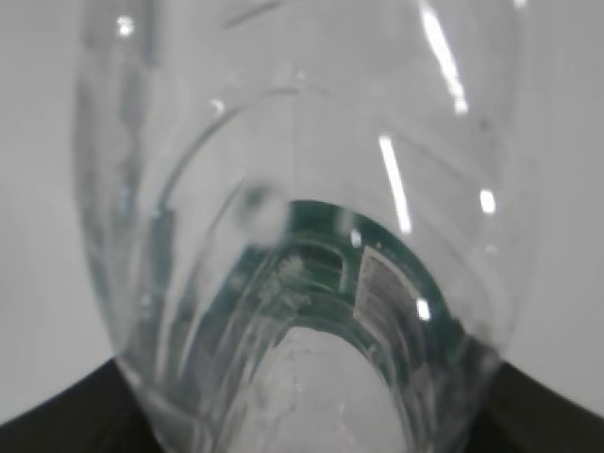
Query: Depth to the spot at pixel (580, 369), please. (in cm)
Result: 29.4 centimetres
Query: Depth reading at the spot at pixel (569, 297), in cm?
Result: 29.8 centimetres
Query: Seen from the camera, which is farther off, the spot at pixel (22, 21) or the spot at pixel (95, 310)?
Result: The spot at pixel (95, 310)
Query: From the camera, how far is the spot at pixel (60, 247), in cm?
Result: 30.5 centimetres
